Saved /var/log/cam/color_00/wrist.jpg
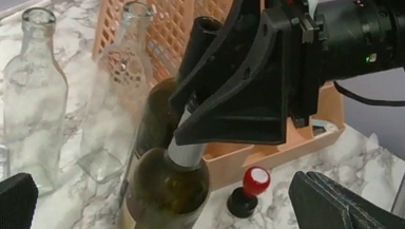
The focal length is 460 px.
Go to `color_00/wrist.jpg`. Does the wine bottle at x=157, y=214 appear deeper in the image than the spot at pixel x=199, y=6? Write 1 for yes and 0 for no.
0
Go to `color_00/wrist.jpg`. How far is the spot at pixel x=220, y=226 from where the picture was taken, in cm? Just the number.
62.4
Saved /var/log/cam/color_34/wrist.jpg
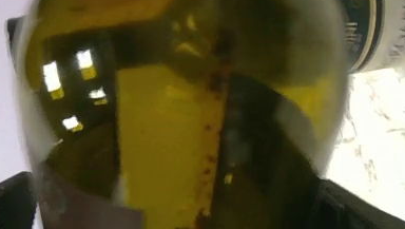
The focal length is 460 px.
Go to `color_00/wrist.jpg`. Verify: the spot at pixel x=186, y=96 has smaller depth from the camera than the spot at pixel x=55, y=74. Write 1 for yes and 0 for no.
1
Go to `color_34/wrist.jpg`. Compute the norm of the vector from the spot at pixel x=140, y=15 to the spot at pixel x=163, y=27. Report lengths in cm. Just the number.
0.5
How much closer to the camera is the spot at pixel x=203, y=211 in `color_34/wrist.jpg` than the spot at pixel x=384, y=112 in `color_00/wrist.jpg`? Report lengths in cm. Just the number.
79.8
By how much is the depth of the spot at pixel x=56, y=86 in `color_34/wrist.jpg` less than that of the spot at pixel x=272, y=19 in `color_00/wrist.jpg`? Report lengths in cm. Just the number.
19.5
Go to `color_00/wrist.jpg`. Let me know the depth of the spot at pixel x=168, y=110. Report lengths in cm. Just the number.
45.7
